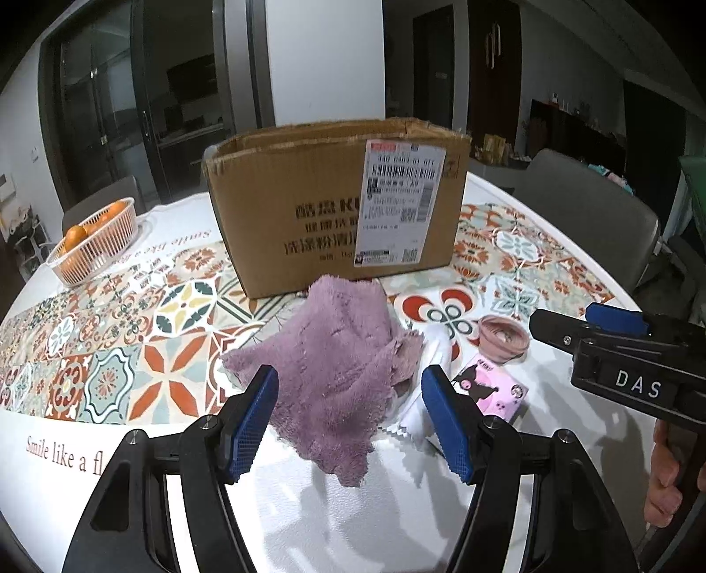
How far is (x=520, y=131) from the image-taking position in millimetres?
1993

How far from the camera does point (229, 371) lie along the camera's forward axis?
0.19m

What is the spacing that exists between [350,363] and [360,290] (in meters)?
0.08

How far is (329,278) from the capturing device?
21.5 cm

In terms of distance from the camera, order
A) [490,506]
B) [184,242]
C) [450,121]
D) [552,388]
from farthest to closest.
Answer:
[450,121] > [184,242] > [552,388] > [490,506]

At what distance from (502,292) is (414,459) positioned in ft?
0.67

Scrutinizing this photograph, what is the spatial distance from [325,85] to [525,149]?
7.334 ft

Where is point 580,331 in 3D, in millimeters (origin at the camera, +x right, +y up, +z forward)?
(115, -16, 98)

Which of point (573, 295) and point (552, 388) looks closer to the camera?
point (552, 388)

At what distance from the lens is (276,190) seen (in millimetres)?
198

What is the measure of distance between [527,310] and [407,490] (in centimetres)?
21.8

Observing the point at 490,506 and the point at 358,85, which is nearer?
the point at 490,506

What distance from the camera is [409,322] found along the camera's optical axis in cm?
24.4

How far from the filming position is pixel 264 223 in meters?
0.21

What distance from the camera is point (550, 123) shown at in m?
1.77

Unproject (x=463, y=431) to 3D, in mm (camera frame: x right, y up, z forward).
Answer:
(35, -41, 72)

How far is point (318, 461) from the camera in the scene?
152 mm

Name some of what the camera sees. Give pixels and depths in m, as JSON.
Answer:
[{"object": "cardboard box", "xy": [327, 203], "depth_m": 0.216}, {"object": "purple cloth", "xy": [340, 366], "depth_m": 0.155}, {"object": "tabletop", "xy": [397, 520], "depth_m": 0.124}]
